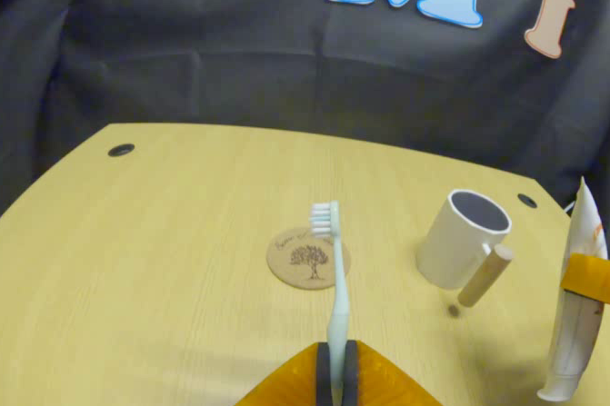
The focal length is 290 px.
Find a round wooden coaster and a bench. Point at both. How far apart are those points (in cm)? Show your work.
Round wooden coaster: pixel (301, 258), depth ≈ 33.3 cm
Bench: pixel (119, 303), depth ≈ 23.0 cm
Difference across the image ≈ 19.1 cm
Depth difference = 33.3 - 23.0 = 10.3 cm
Distance = sqrt(difference across the image^2 + depth difference^2) = sqrt(19.1^2 + 10.3^2) = 21.7 cm
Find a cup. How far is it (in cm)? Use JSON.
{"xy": [463, 238], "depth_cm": 28.8}
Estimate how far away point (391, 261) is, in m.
0.366
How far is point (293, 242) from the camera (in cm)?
35.4
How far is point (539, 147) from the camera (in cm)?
77.3
